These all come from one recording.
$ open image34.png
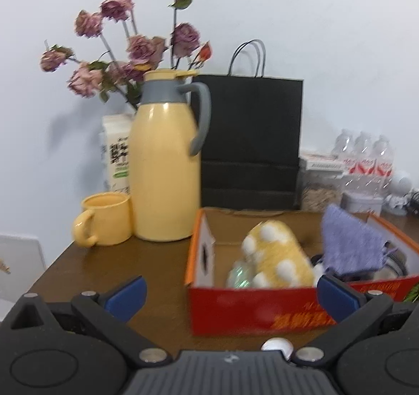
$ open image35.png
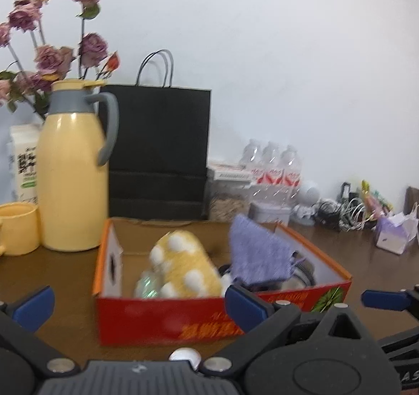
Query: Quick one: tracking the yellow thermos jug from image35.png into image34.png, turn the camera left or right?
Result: right
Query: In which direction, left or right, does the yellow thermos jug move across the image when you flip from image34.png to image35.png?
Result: left
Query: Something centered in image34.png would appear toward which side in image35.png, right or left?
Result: left
